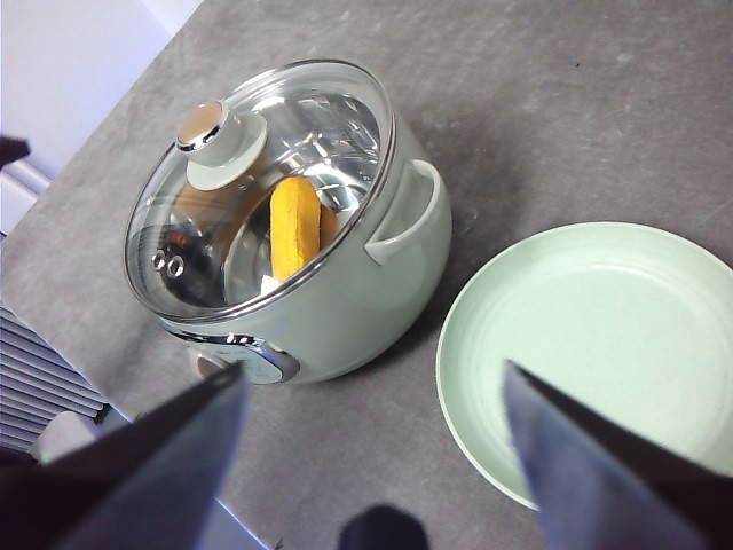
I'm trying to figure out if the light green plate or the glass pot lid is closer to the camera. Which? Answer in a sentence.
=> Looking at the light green plate and the glass pot lid, what sits nearer the lens is the light green plate.
